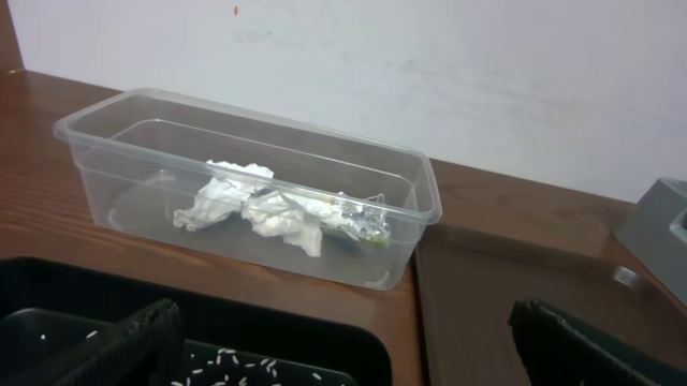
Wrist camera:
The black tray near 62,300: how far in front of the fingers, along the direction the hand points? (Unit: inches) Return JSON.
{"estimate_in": 4.4}
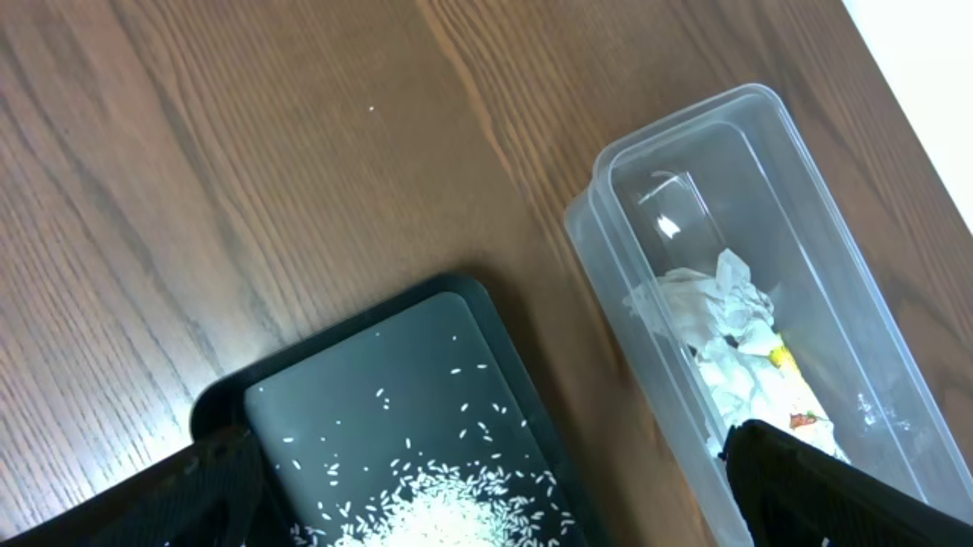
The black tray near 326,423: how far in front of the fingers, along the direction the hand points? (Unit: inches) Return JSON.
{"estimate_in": 6.9}
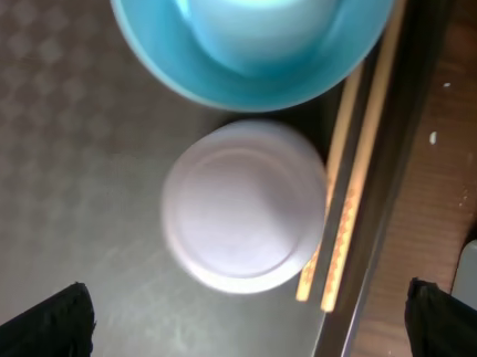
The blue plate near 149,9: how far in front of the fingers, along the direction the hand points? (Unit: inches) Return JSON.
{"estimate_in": 4.6}
